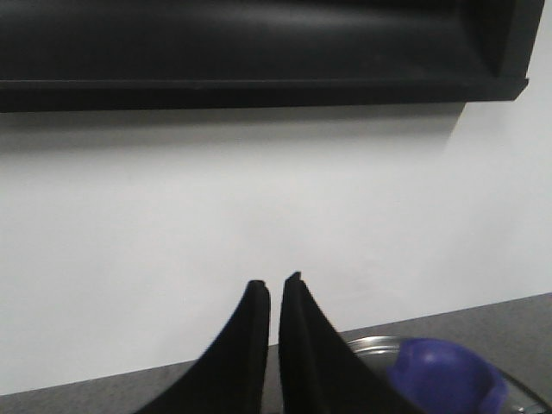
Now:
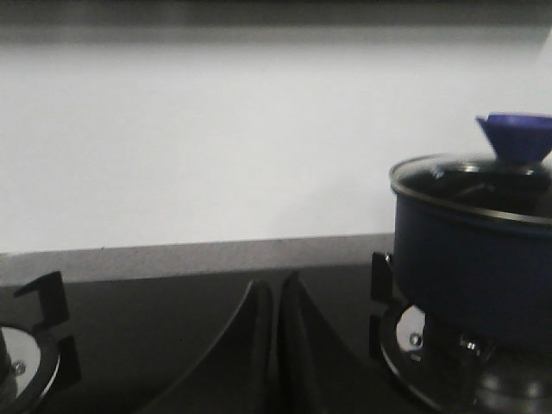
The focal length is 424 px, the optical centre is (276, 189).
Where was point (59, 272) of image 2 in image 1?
out of view
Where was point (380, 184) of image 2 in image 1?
hidden
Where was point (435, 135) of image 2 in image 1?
[339, 240]
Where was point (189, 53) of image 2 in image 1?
[20, 169]
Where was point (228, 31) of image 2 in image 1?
[77, 138]
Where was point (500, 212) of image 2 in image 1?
out of view
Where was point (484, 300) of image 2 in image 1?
out of view
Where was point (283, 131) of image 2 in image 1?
[160, 251]
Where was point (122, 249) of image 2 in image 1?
out of view
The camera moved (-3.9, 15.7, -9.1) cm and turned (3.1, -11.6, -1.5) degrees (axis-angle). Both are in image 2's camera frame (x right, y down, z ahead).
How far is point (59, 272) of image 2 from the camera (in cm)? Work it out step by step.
Same point in image 1: out of view, so can't triangulate
Depth ≈ 36.3 cm
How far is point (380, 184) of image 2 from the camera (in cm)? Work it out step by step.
Same point in image 1: hidden, so can't triangulate
Depth ≈ 56.5 cm
